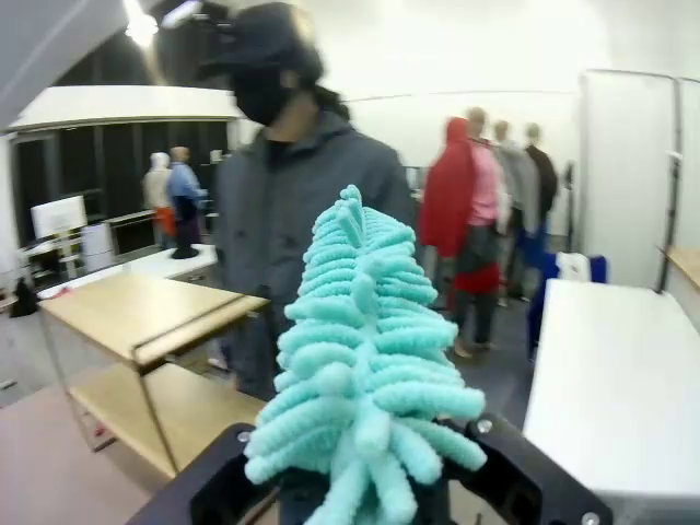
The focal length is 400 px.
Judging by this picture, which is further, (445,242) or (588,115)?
(588,115)

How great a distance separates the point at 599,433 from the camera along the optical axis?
24.89 inches

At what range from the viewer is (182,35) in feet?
17.991

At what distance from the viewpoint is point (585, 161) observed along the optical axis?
2.894 m

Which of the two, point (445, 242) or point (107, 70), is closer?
point (445, 242)

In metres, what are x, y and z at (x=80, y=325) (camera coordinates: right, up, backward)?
(-0.366, -0.071, -0.442)

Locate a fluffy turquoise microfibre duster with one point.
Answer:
(361, 361)

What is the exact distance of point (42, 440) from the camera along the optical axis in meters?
0.645

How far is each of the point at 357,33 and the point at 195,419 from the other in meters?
5.649

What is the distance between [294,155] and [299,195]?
80mm

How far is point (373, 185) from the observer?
67.8cm

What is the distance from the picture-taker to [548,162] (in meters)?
2.858

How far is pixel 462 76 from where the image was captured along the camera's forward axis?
15.395 feet

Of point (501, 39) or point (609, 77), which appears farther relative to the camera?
point (501, 39)

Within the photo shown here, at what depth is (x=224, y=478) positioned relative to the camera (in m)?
0.081

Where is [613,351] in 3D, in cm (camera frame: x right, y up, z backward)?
(72.9, -21.9, -91.1)

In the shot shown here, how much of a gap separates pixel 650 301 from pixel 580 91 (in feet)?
8.041

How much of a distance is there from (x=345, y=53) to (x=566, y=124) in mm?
3213
